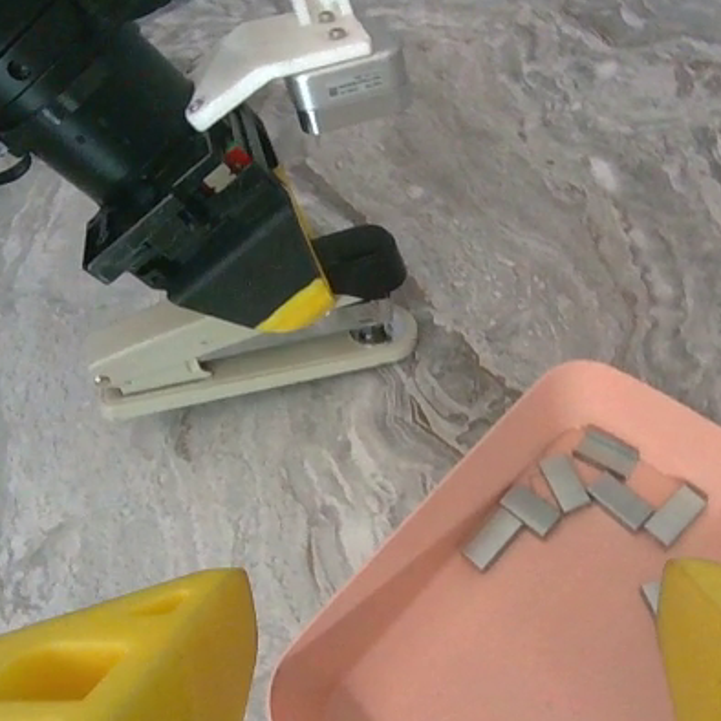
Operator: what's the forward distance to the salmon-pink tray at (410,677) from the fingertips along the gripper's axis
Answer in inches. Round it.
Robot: 5
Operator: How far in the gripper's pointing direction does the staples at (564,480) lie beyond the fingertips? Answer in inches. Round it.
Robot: 7
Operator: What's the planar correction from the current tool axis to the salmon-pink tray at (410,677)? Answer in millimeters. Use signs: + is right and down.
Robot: (-15, 160)
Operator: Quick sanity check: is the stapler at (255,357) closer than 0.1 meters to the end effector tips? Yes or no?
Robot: no
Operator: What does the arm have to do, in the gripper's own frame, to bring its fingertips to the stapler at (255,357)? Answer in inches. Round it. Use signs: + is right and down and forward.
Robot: (-4, 3, 9)
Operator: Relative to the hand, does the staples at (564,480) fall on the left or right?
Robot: right
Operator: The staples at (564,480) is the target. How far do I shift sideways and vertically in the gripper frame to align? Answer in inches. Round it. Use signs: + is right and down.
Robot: (2, 5)
